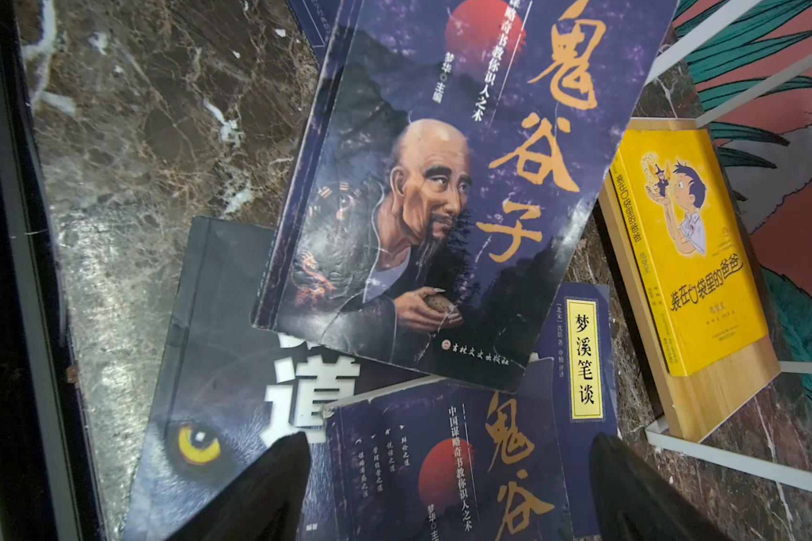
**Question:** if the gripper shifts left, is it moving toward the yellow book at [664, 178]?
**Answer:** no

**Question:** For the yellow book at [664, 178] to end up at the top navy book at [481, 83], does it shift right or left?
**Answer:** left

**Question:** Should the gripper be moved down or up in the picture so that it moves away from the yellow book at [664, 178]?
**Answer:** down

